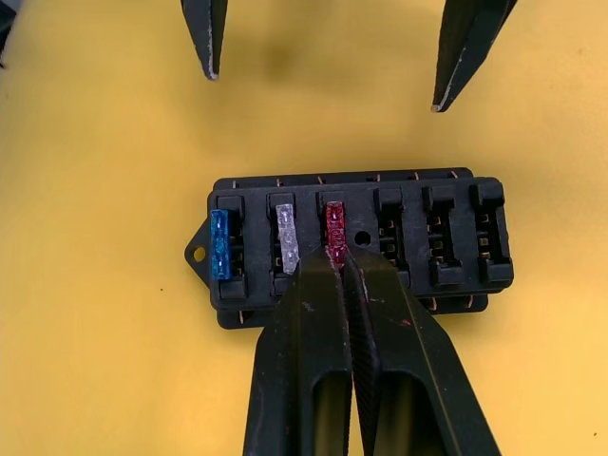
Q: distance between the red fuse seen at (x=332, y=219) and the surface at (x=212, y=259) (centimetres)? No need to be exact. Straight line: 4 centimetres.
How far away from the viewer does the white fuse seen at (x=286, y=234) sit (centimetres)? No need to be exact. 11 centimetres from the camera.
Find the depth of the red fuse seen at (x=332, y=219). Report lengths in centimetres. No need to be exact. Approximately 11 centimetres.
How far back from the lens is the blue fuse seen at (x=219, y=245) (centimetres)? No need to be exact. About 11 centimetres from the camera.
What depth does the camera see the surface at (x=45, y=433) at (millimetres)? Roughly 120 millimetres.
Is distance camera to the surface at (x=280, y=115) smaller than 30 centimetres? Yep
